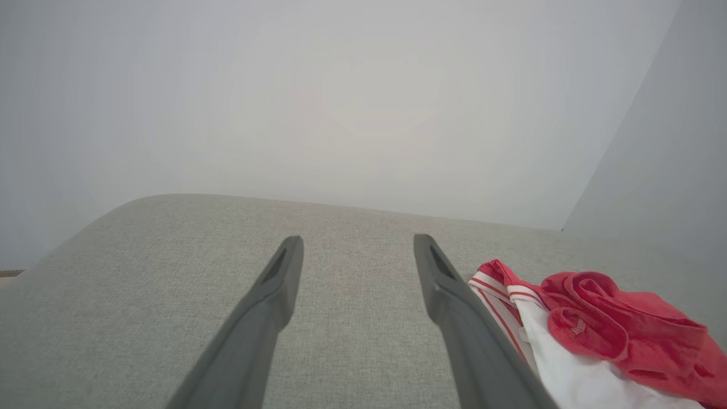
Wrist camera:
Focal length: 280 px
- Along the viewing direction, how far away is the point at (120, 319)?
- 0.223 m.
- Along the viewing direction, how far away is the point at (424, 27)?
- 0.512 m.
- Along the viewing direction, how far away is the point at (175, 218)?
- 0.370 m.
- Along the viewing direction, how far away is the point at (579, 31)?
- 0.526 m.
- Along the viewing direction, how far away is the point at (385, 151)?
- 0.627 m.
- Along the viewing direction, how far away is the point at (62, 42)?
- 0.483 m.
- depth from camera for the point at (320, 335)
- 0.234 m.
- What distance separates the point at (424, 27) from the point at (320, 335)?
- 0.533 m.
